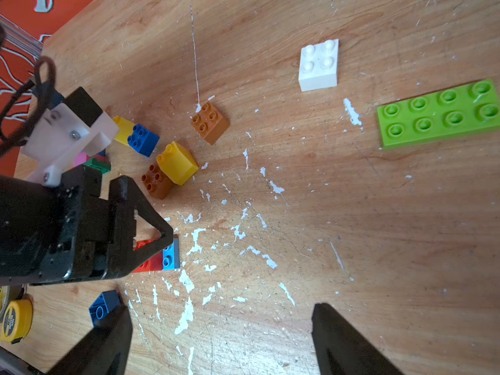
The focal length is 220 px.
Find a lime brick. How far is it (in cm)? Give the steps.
Pixel: (461, 110)
Endpoints: (434, 92), (445, 138)
Size in pixels = sqrt((445 - 434)**2 + (138 - 92)**2) = 47 px
True size ~ 3.4 cm
Distance from the camera = focal length * true size / size in pixels = 220 * 3.4 / 47 = 15.9 cm
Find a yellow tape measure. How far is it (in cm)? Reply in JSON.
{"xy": [19, 312], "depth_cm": 36.6}
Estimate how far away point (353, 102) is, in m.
0.196
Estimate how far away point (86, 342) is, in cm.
7.2
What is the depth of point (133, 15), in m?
0.421
